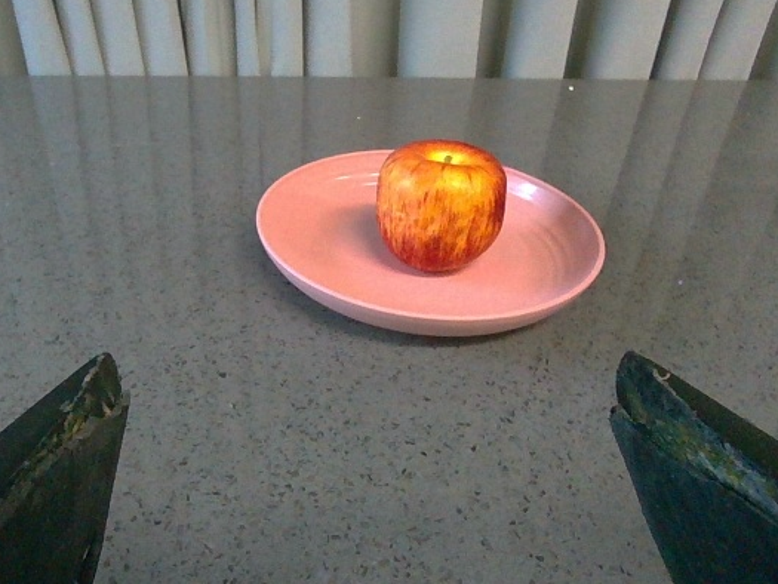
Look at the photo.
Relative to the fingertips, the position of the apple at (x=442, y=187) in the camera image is higher.
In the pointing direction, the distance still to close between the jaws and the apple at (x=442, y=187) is 18.7 cm.
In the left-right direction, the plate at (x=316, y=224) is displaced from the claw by 0.1 cm to the left.
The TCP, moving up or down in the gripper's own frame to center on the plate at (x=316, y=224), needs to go 11.0 cm down.
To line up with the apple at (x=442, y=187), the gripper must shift right.
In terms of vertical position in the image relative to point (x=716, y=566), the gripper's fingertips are further up.
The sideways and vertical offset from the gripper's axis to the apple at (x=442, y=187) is 5.9 cm to the right and 5.5 cm down.
